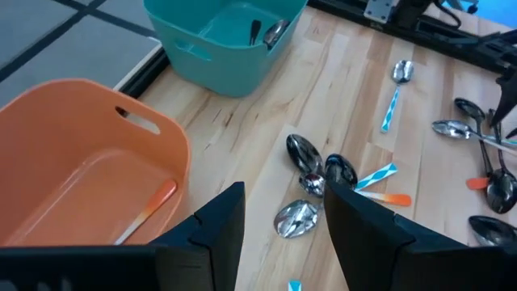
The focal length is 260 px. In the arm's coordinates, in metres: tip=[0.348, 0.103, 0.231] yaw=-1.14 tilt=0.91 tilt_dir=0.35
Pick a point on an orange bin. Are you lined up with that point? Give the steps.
Orange bin: at (86, 165)
Spot straight below the gripper: (248, 269)
Gap right in the picture ≈ -0.216 m
Gap up in the picture ≈ 0.118 m
Picture right, in the arm's axes = (cos(yaw), sin(yaw)) = (cos(-1.14), sin(-1.14)) = (0.418, -0.909)
Picture up, in the arm's axes = (-sin(yaw), cos(yaw)) = (0.909, 0.418)
Move = gap right · picture right + gap up · picture up = -0.216 · (0.418, -0.909) + 0.118 · (0.909, 0.418) = (0.017, 0.246) m
Goal = tip + move = (0.348, 0.103) + (0.017, 0.246) = (0.365, 0.349) m
Length of the move = √(0.017² + 0.246²) = 0.247 m
Lined up (within 0.02 m)? 0.247 ≥ 0.02, so no
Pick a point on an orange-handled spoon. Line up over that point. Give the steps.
Orange-handled spoon: at (166, 191)
Spot straight below the gripper: (248, 269)
Gap right in the picture ≈ -0.110 m
Gap up in the picture ≈ 0.089 m
Picture right, in the arm's axes = (cos(yaw), sin(yaw)) = (cos(-1.14), sin(-1.14)) = (0.418, -0.909)
Picture up, in the arm's axes = (-sin(yaw), cos(yaw)) = (0.909, 0.418)
Move = gap right · picture right + gap up · picture up = -0.110 · (0.418, -0.909) + 0.089 · (0.909, 0.418) = (0.035, 0.137) m
Goal = tip + move = (0.348, 0.103) + (0.035, 0.137) = (0.383, 0.240) m
Length of the move = √(0.035² + 0.137²) = 0.141 m
Already lined up (within 0.02 m)? 0.141 ≥ 0.02, so no
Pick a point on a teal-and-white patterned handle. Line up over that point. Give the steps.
Teal-and-white patterned handle: at (386, 122)
Spot straight below the gripper: (248, 269)
Gap right in the picture ≈ 0.224 m
Gap up in the picture ≈ 0.226 m
Picture right, in the arm's axes = (cos(yaw), sin(yaw)) = (cos(-1.14), sin(-1.14)) = (0.418, -0.909)
Picture up, in the arm's axes = (-sin(yaw), cos(yaw)) = (0.909, 0.418)
Move = gap right · picture right + gap up · picture up = 0.224 · (0.418, -0.909) + 0.226 · (0.909, 0.418) = (0.299, -0.109) m
Goal = tip + move = (0.348, 0.103) + (0.299, -0.109) = (0.647, -0.006) m
Length of the move = √(0.299² + (-0.109)²) = 0.318 m
Already lined up (within 0.02 m)? 0.318 ≥ 0.02, so no
